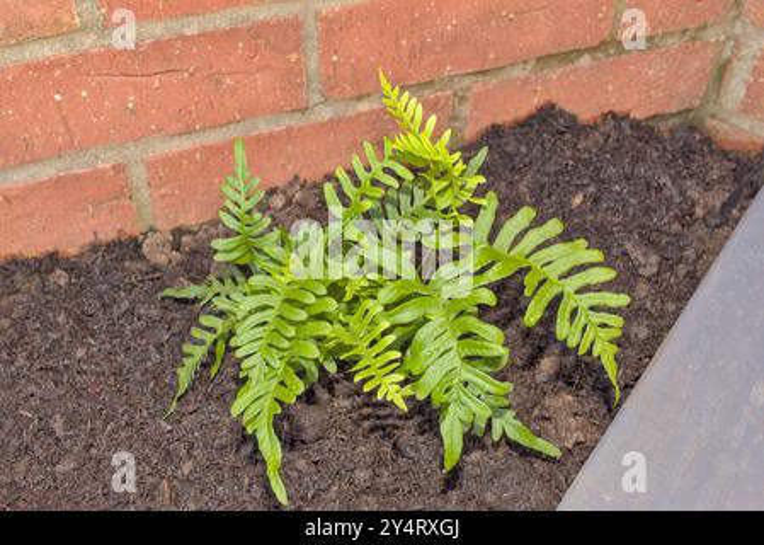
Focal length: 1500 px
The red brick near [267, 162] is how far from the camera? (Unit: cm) approximately 103.6 cm
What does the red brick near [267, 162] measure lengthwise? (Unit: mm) approximately 214 mm
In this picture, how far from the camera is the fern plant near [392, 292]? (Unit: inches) approximately 35.2 in
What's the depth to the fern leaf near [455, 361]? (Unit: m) approximately 0.876 m
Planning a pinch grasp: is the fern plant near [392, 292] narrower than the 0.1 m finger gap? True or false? false
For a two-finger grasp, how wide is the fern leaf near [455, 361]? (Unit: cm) approximately 5.9 cm
